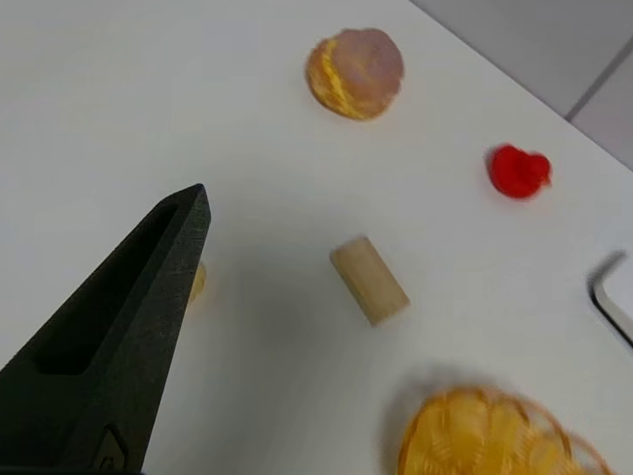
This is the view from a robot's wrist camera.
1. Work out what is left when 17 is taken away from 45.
Taking 17 away from 45 leaves 28.
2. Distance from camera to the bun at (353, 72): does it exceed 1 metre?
nope
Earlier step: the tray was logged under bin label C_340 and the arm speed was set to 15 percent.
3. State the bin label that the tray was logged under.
The tray was logged under bin label C_340.
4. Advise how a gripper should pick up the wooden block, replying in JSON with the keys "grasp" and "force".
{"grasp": "close the jaws across its two long sides, near the middle", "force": "light to moderate, just enough to stop it slipping"}
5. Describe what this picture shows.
A dark gripper finger reaches in from the left over a white surface holding a wooden block, a small red object, a bun-like item, a yellow-orange woven basket and part of a bent metal piece.
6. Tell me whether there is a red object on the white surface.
Yes, there is.
